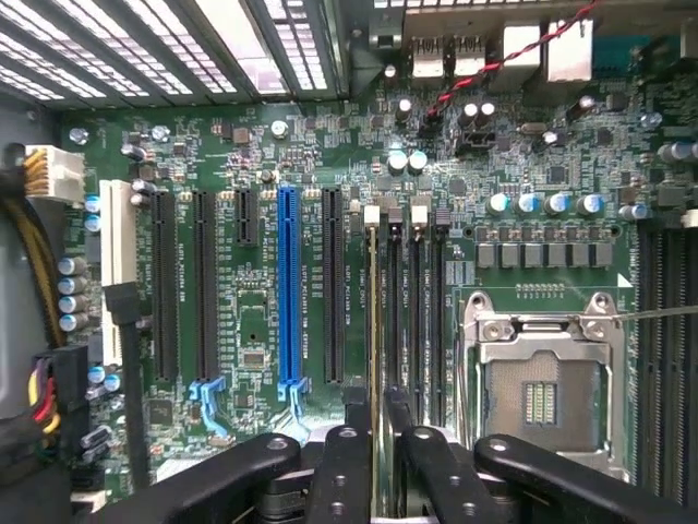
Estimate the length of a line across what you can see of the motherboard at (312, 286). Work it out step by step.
Actual size ≈ 26.6 cm
Edge pixels: (79, 296), (639, 274)
Size in the image = √((639 - 79)² + (296 - 274)²) = 560 px
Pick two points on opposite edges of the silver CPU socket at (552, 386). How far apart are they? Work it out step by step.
Actual size ≈ 7.6 cm
Edge pixels: (456, 385), (624, 387)
Size in the image = √((624 - 456)² + (387 - 385)²) = 168 px
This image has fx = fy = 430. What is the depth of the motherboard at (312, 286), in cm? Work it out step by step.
Distance from the camera = focal length · actual size / size in the image = 430 · 26.6 / 560 = 20.4 cm
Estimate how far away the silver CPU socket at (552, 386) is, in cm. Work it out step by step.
Distance from the camera = focal length · actual size / size in the image = 430 · 7.6 / 168 = 19.5 cm
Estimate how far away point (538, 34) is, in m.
0.17
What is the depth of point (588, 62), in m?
0.17
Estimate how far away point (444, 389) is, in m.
0.20
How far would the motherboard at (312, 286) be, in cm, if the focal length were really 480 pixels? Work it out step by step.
Distance from the camera = focal length · actual size / size in the image = 480 · 26.6 / 560 = 22.8 cm
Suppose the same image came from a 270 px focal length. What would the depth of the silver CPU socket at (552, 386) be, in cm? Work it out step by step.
Distance from the camera = focal length · actual size / size in the image = 270 · 7.6 / 168 = 12.2 cm
